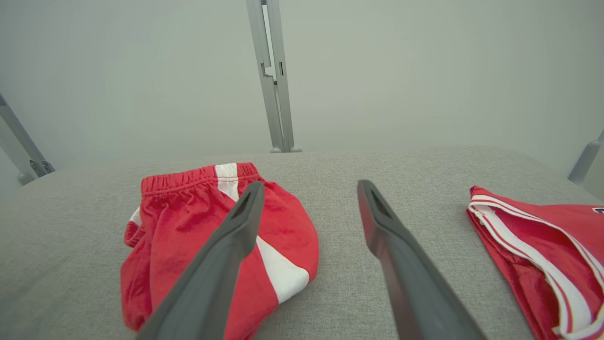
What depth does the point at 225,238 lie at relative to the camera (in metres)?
0.076

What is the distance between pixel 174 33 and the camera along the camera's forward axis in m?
0.632

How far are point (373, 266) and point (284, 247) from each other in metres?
0.092

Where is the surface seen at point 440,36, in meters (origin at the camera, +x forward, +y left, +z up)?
(0.575, -0.350, 0.337)

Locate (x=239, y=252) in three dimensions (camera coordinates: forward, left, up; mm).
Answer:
(80, 21, -29)

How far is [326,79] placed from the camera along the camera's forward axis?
25.95 inches

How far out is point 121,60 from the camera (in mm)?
683

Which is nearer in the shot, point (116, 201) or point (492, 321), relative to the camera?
point (492, 321)

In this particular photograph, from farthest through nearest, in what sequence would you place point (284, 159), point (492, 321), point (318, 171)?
1. point (284, 159)
2. point (318, 171)
3. point (492, 321)

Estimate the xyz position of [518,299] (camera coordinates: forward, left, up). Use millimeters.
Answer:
(191, -185, -111)

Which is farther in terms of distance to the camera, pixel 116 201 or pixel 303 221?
pixel 116 201

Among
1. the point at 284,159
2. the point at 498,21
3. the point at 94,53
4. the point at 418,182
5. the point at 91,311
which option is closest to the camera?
the point at 91,311

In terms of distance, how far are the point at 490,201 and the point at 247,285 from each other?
10.20 inches

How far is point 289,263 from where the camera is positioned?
0.631 ft

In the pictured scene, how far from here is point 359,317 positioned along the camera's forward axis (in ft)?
0.634

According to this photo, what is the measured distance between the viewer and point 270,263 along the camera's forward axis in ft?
0.598

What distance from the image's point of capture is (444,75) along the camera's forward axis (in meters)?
0.620

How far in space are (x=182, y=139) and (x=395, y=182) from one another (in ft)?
2.385

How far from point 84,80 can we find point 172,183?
84.7 cm

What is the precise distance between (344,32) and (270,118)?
317mm

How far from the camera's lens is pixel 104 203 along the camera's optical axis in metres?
0.359

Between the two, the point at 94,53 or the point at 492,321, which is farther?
the point at 94,53

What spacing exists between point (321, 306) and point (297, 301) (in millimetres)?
22
